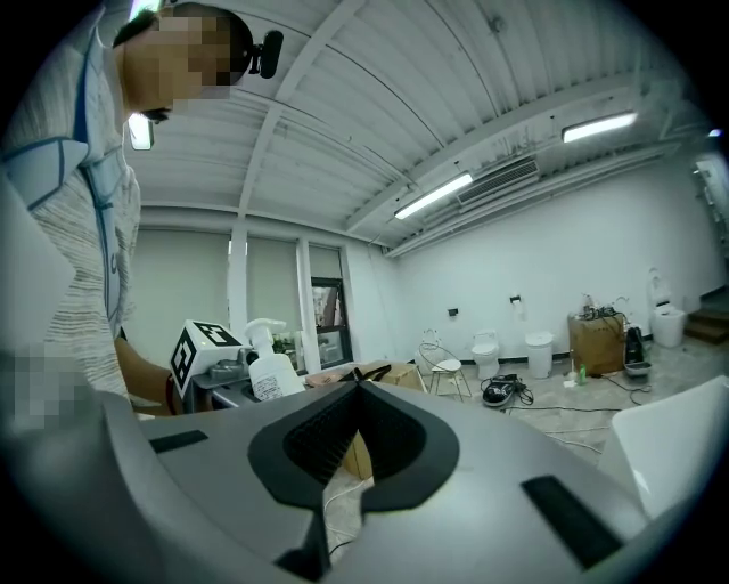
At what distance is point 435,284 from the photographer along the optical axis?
10.705 feet

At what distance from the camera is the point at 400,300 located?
3.721 meters

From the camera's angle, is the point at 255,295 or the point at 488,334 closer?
the point at 255,295

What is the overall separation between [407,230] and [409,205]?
4.094 feet

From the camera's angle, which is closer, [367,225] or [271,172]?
[271,172]

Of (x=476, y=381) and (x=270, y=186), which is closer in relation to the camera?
(x=270, y=186)

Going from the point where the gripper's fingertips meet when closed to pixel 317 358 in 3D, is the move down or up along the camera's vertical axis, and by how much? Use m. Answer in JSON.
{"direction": "down", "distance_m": 0.842}

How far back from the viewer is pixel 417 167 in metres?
1.767

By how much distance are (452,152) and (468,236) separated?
1701 mm

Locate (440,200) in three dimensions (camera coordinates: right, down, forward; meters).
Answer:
(1.285, -1.557, 2.481)

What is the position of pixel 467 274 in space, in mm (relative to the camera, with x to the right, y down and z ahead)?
(1887, -366, 2788)

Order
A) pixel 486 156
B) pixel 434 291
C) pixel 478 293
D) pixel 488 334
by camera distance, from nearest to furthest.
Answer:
pixel 486 156, pixel 488 334, pixel 478 293, pixel 434 291

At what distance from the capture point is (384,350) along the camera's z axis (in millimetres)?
3144

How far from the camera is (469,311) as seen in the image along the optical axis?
2.773 m

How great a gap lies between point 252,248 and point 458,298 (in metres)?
3.471

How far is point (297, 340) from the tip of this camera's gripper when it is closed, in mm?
2516

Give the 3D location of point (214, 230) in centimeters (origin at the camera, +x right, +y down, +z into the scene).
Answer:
(-191.1, -82.8, 175.1)

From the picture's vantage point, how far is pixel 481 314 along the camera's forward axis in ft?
8.592

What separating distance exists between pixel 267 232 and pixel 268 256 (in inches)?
13.48

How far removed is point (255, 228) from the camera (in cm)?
203.5

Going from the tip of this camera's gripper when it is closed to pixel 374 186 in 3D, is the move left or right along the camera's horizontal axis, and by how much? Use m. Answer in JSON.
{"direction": "right", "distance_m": 0.171}

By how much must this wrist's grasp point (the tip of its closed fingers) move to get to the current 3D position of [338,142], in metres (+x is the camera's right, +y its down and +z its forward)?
(-0.216, -1.521, 1.219)

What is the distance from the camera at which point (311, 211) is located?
7.878 feet

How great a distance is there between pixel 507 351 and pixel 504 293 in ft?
3.165

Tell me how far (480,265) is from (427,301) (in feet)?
4.041

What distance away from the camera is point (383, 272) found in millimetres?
3568

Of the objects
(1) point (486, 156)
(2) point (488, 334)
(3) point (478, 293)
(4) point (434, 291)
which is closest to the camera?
(1) point (486, 156)
